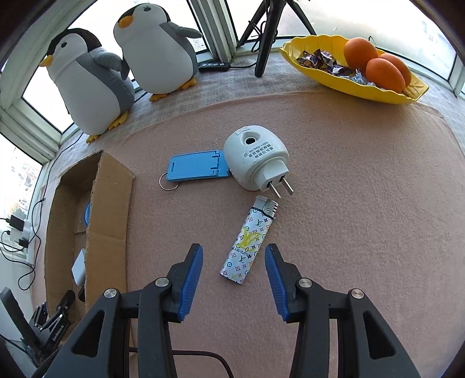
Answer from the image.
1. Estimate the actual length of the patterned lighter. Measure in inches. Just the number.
3.1
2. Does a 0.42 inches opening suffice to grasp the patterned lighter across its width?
no
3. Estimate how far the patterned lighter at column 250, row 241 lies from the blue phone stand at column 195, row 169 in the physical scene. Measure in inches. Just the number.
3.9
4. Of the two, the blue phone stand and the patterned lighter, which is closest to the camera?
patterned lighter
